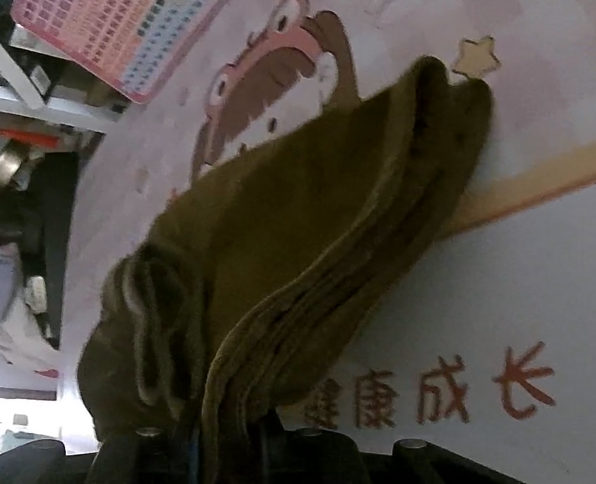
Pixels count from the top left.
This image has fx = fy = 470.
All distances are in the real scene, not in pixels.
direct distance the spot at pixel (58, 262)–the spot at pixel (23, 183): 0.247 meters.
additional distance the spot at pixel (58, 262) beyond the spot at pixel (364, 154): 0.543 meters.
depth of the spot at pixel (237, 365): 0.124 meters.
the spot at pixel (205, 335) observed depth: 0.296 meters.
